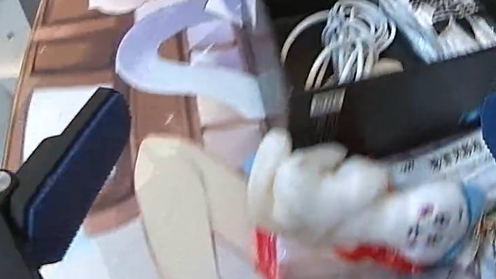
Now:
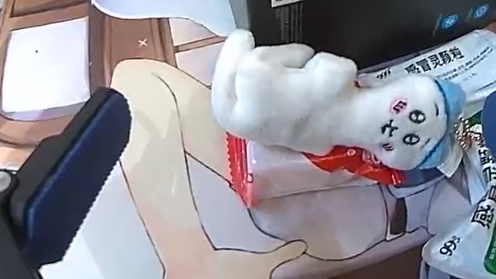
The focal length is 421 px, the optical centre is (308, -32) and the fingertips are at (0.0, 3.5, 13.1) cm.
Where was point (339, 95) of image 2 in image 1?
[371, 204]
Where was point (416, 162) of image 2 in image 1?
[437, 259]
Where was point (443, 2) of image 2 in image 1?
[469, 101]
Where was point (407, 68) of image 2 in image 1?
[431, 162]
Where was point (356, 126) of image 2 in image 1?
[384, 229]
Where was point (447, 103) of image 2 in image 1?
[470, 208]
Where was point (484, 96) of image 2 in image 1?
out of view
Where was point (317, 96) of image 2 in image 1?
[352, 204]
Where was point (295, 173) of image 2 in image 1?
[321, 261]
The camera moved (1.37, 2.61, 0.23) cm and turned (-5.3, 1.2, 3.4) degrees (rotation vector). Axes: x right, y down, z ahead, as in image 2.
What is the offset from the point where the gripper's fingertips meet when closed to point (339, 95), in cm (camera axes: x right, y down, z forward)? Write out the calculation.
Same point in image 1: (371, 204)
Lens distortion: too large to triangulate
Depth by eye ≈ 13.6 cm
Right of the camera = (x - centre x) · depth / focal length = (339 - 308) · 13.6 / 421 = 1.0 cm
Down from the camera = (y - centre y) · depth / focal length = (95 - (-32)) · 13.6 / 421 = 4.1 cm
Offset = (right, down, depth) - fingertips = (1.0, 4.1, 13.6) - (0.0, 3.5, 13.1) = (1.0, 0.6, 0.5) cm
If I closed now, would that point be between the fingertips? yes
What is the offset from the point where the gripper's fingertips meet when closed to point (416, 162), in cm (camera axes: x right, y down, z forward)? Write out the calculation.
Same point in image 1: (437, 259)
Lens distortion: too large to triangulate
Depth by eye ≈ 14.0 cm
Right of the camera ≈ 4.0 cm
Down from the camera ≈ 7.2 cm
Offset = (right, down, depth) - fingertips = (4.0, 7.2, 14.0) - (0.0, 3.5, 13.1) = (4.0, 3.7, 0.9) cm
If I closed now, would that point be between the fingertips? no
